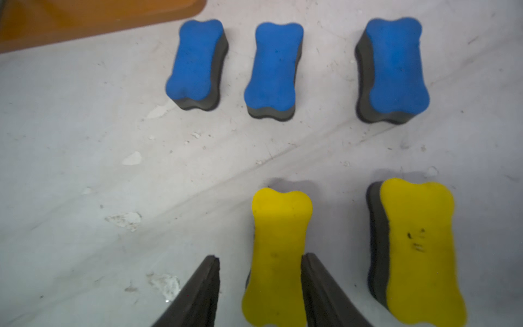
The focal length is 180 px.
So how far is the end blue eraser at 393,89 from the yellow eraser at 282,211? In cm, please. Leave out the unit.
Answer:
10.4
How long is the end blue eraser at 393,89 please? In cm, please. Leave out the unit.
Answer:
6.8
